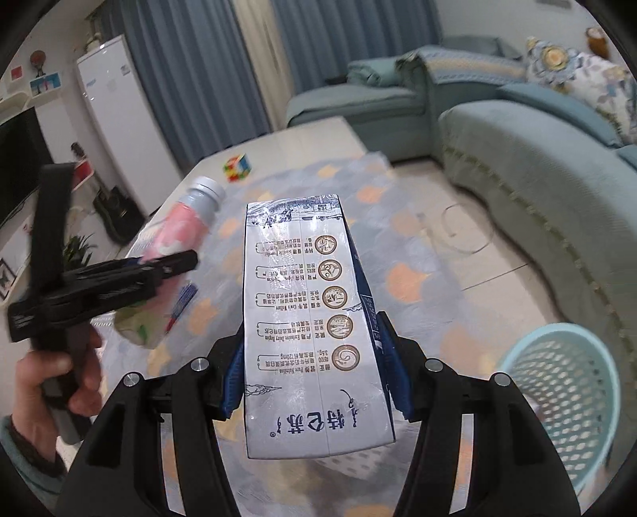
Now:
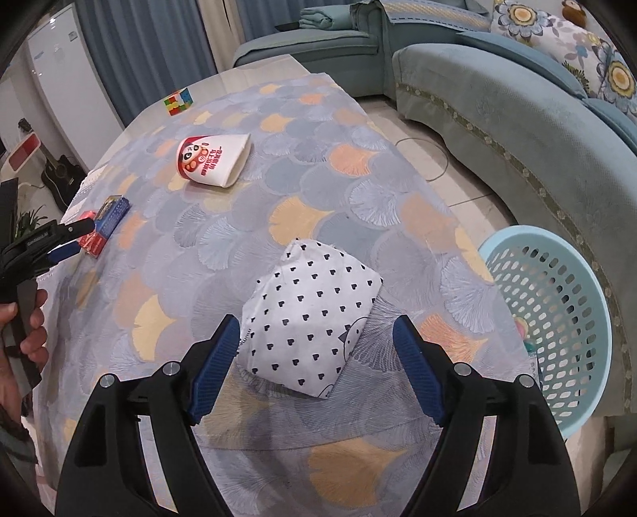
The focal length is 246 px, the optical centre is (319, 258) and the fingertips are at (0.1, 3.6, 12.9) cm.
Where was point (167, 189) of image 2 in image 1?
[235, 280]
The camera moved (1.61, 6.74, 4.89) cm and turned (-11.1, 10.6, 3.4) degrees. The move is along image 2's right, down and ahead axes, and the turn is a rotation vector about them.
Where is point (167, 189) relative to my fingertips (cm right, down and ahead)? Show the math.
In image 1: (235, 280)
Lens distortion: too large to triangulate
Depth ≈ 25.8 cm
Right of the camera ≈ -19.1 cm
Down from the camera ≈ -8.7 cm
From the fingertips = (right, down, depth) − fingertips = (-19.1, -8.7, 25.8) − (0.1, 3.6, 12.9) = (-19.2, -12.3, 12.9) cm
Between the fingers? no
